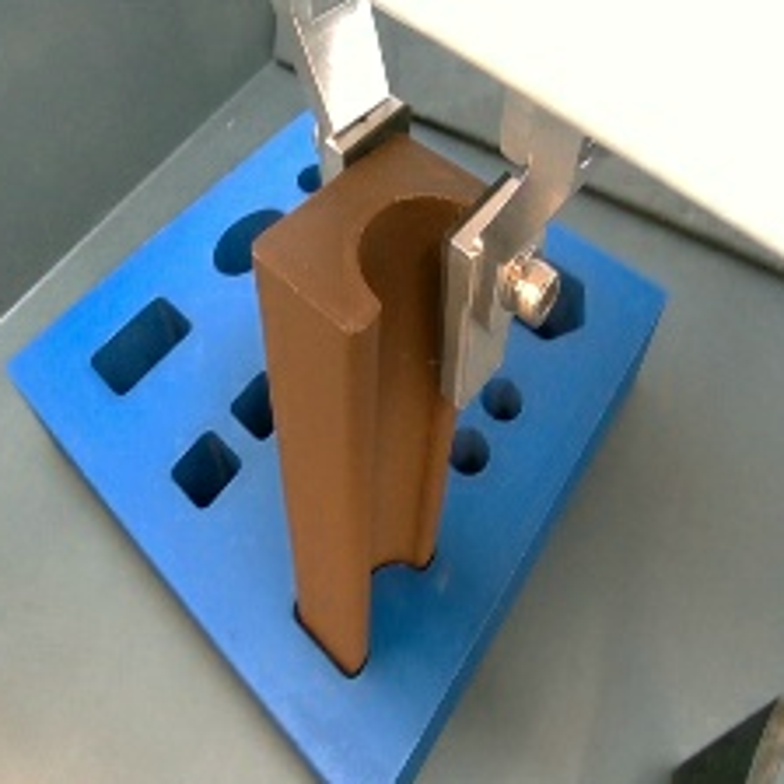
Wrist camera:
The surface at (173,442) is 0.050 metres above the table.
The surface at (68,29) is 0.080 metres above the table.
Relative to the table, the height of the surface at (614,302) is 0.047 metres.
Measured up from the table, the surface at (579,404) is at 0.047 metres.
